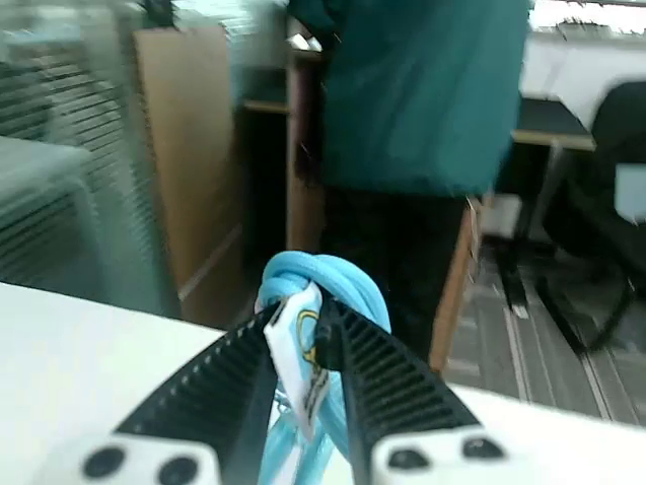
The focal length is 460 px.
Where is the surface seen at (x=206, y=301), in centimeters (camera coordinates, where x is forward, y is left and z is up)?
(152.2, 38.5, -19.6)

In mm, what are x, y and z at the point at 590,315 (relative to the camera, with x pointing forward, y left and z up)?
(1891, -1118, -303)

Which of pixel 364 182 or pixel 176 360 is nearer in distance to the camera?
pixel 176 360

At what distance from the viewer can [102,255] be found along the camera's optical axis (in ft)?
3.585

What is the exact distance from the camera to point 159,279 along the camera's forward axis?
4.281ft

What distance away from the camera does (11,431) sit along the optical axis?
1.416 ft

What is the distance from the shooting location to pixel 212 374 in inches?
3.96

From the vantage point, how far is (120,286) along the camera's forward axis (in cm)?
115.6

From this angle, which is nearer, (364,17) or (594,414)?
(364,17)

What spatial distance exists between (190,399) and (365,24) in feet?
2.782

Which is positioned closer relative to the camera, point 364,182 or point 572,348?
point 364,182

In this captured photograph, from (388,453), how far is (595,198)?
1.861m

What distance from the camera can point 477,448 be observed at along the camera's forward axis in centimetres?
7.6

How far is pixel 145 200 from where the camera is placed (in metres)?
1.201

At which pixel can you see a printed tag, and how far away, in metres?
[304, 349], 0.129 metres

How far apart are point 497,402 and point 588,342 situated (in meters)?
1.496

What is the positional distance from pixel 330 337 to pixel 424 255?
936 millimetres

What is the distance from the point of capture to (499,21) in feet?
2.522
